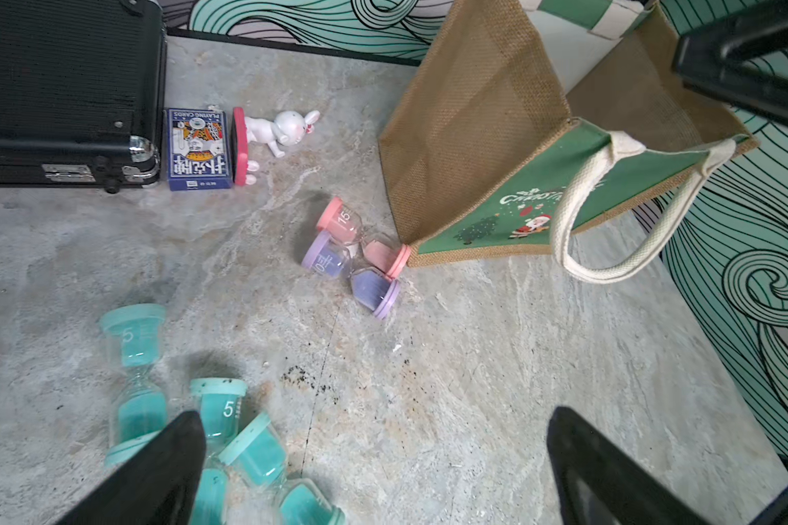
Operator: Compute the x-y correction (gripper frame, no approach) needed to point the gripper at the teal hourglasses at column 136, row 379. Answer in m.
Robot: 0.193 meters left and 0.141 meters down
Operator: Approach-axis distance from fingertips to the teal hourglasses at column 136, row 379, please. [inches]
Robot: 5.2 inches
